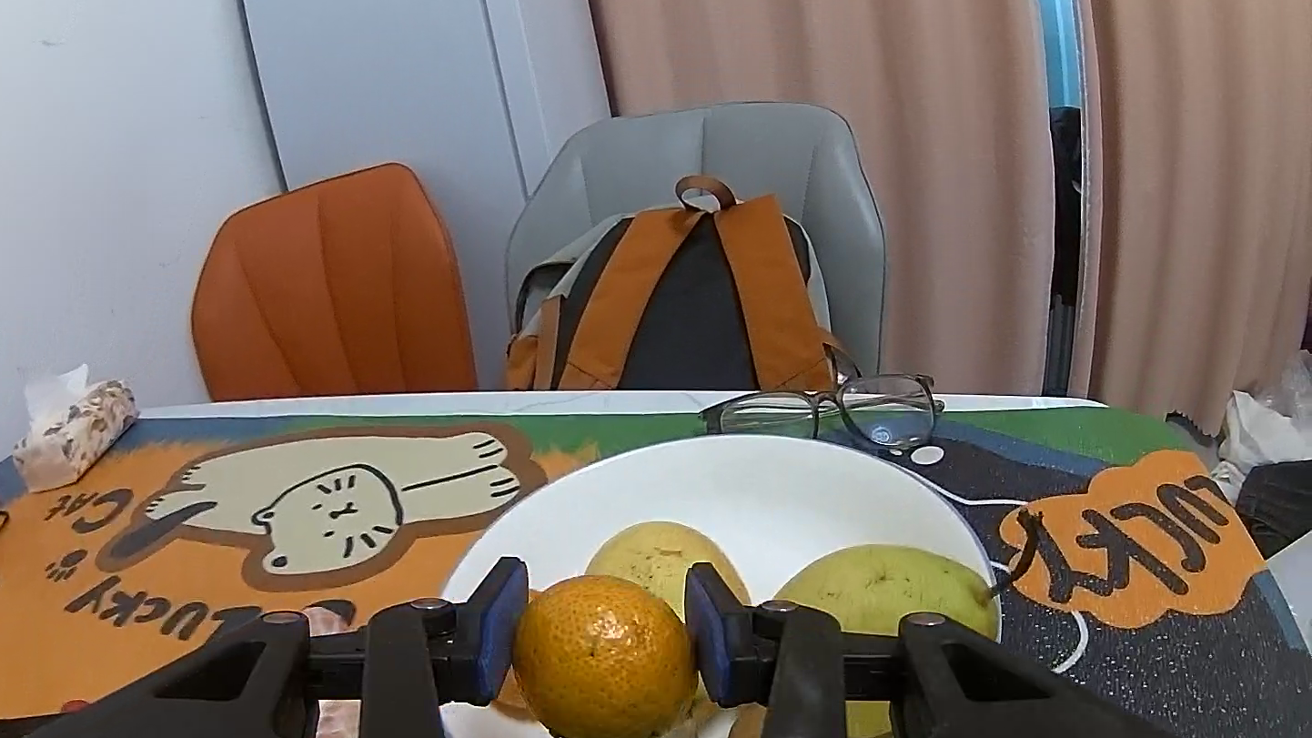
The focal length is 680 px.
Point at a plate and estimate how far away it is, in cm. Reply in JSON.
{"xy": [778, 502], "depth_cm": 29.4}
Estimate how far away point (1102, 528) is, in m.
0.257
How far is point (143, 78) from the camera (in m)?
0.822
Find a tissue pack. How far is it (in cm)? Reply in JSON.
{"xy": [55, 453], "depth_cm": 49.5}
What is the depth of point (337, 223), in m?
1.037
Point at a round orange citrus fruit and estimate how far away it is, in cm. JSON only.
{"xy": [601, 654], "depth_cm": 11.1}
